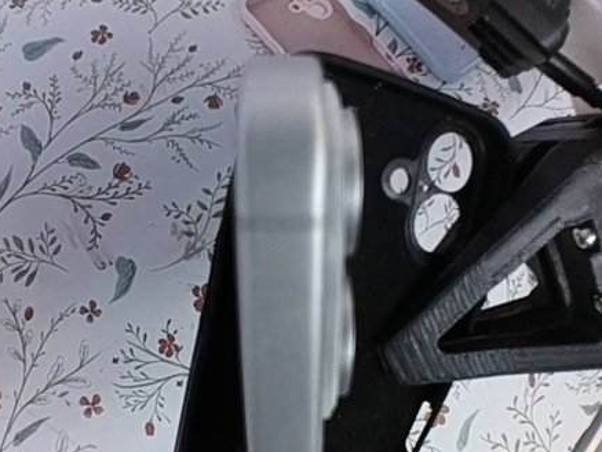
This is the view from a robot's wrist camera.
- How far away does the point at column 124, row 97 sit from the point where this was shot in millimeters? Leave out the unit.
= 289
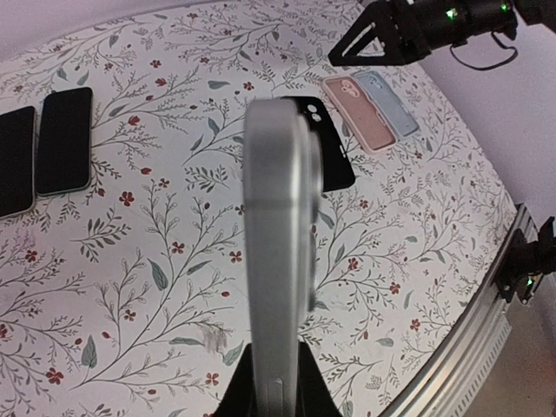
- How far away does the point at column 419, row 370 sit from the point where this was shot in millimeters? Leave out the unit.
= 331
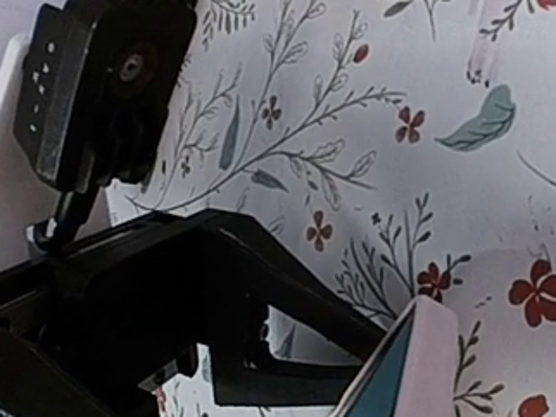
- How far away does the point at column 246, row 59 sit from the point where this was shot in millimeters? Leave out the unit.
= 271
